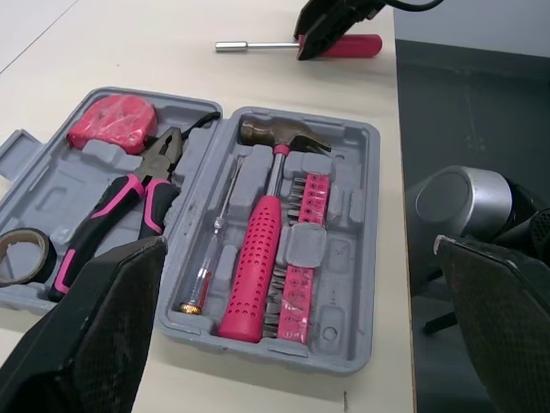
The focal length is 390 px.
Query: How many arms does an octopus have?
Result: An octopus has eight arms.
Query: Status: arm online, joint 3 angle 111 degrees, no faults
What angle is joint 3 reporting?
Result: 111 degrees
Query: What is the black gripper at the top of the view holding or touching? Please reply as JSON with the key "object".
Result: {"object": "pink-handled tool with a metal shaft"}
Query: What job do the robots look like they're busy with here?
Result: Packing or unpacking a tool kit
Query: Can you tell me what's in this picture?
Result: An open grey case with a hammer, pliers and other tools lies on a pale table, while a black gripper at the top is at a pink-handled tool outside the case.
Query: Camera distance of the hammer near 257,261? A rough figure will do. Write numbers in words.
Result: twenty-three centimetres
